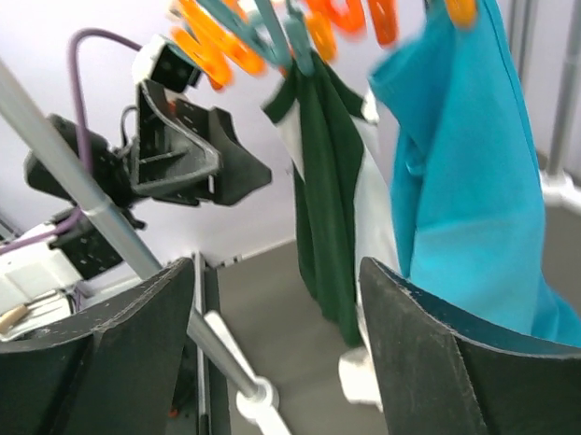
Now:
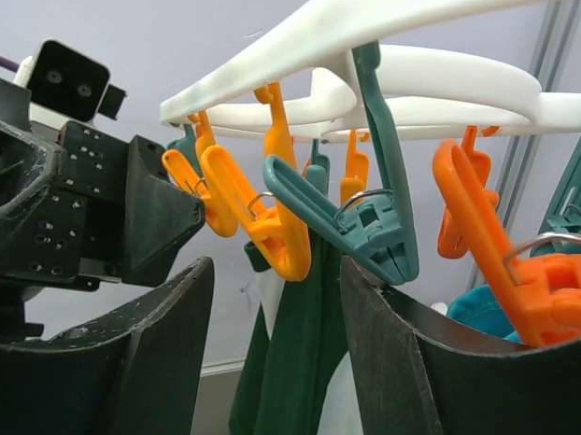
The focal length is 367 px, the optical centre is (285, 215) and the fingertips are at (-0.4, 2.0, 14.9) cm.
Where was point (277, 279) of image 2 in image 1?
[292, 120]
